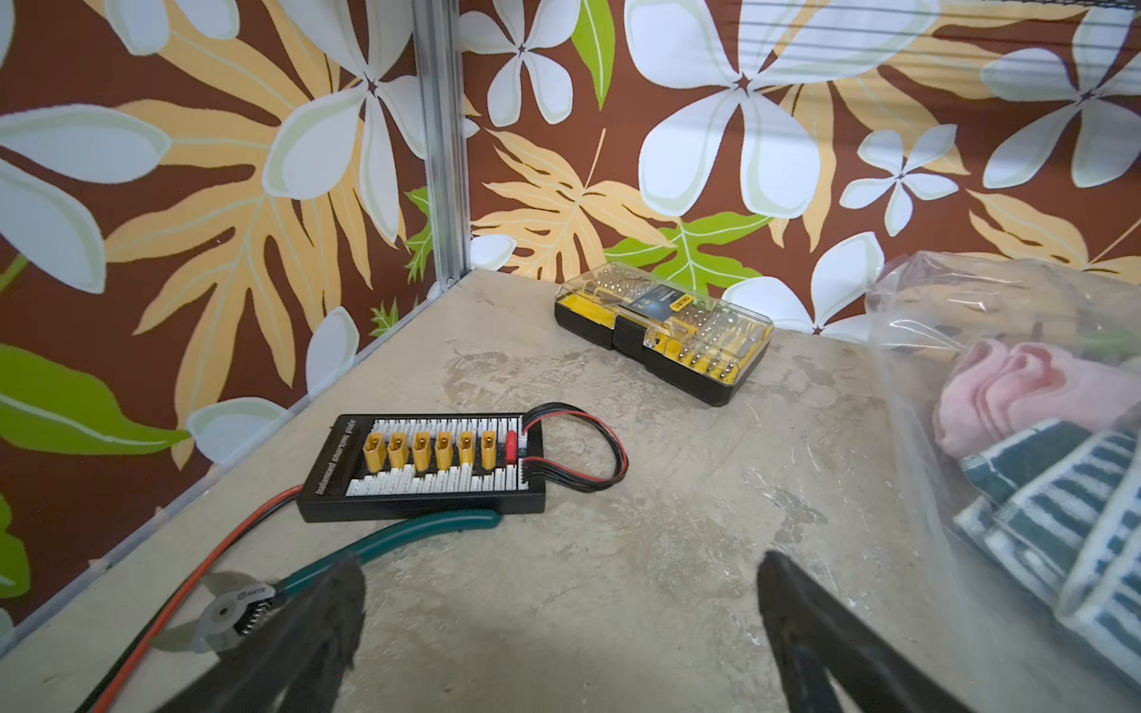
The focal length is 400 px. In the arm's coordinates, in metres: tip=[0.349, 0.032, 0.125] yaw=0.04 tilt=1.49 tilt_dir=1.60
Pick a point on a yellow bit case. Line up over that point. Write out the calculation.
Yellow bit case: at (664, 328)
Going straight down, the gripper lands: below the image
Offset right in the image ~ 0.093 m
Offset up in the image ~ 0.255 m
Image right, in the arm's axes = (cos(yaw), sin(yaw)) = (cos(0.04), sin(0.04)) = (0.999, 0.040)
Image up, in the arm's axes = (-sin(yaw), cos(yaw)) = (-0.040, 0.999)
Move = offset right * image right + offset up * image up = 0.093 * (0.999, 0.040) + 0.255 * (-0.040, 0.999) = (0.083, 0.258) m
New position = tip + move = (0.349, 0.032) + (0.083, 0.258) = (0.432, 0.290) m
Distance to move = sqrt(0.083**2 + 0.258**2) = 0.271 m
Lined up before the move (within 0.02 m)? 0.271 >= 0.02, so no
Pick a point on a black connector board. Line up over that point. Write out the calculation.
Black connector board: at (426, 463)
Going straight down, the gripper lands: below the image
Offset right in the image ~ -0.077 m
Offset up in the image ~ 0.122 m
Image right, in the arm's axes = (cos(yaw), sin(yaw)) = (cos(0.04), sin(0.04)) = (0.999, 0.040)
Image up, in the arm's axes = (-sin(yaw), cos(yaw)) = (-0.040, 0.999)
Move = offset right * image right + offset up * image up = -0.077 * (0.999, 0.040) + 0.122 * (-0.040, 0.999) = (-0.082, 0.119) m
New position = tip + move = (0.349, 0.032) + (-0.082, 0.119) = (0.267, 0.151) m
Distance to move = sqrt((-0.082)**2 + 0.119**2) = 0.145 m
Lined up before the move (within 0.02 m)? 0.145 >= 0.02, so no
